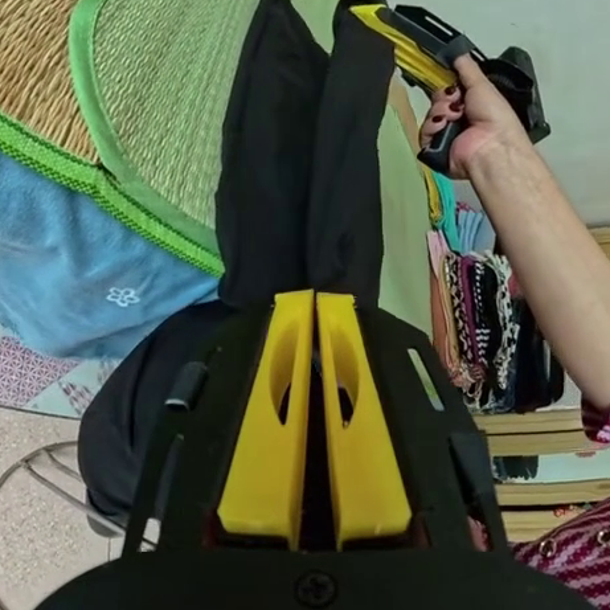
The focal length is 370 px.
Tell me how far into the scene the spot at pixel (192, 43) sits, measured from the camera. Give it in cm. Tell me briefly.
The spot at pixel (192, 43) lies at roughly 35.5 centimeters from the camera.
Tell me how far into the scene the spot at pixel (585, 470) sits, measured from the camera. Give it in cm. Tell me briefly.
The spot at pixel (585, 470) lies at roughly 217.8 centimeters from the camera.
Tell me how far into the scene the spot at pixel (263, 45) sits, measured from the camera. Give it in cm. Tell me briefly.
The spot at pixel (263, 45) lies at roughly 46.0 centimeters from the camera.
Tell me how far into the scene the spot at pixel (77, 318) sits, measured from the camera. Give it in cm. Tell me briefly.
The spot at pixel (77, 318) lies at roughly 36.6 centimeters from the camera.
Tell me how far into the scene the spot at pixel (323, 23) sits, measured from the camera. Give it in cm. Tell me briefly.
The spot at pixel (323, 23) lies at roughly 82.0 centimeters from the camera.
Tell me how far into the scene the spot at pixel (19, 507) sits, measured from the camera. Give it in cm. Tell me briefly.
The spot at pixel (19, 507) lies at roughly 74.6 centimeters from the camera.
